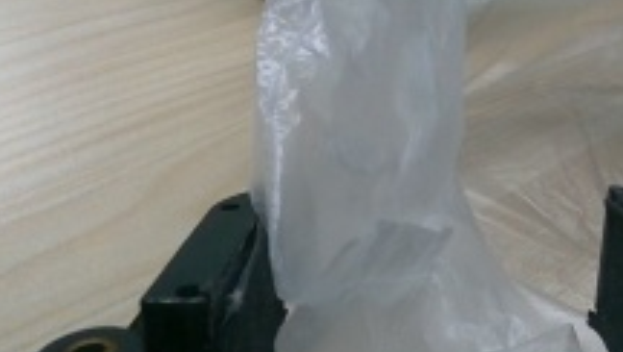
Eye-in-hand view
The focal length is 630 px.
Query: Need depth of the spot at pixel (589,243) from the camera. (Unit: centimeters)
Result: about 22.7 centimeters
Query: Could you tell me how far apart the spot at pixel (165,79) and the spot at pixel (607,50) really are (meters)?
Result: about 0.221 meters
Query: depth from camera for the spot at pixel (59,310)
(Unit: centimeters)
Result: about 19.5 centimeters
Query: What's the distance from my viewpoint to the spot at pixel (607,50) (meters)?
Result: about 0.314 meters
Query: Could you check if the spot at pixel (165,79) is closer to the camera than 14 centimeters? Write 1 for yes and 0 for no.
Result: 0
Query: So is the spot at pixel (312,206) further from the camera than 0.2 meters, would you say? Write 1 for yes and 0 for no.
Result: 0
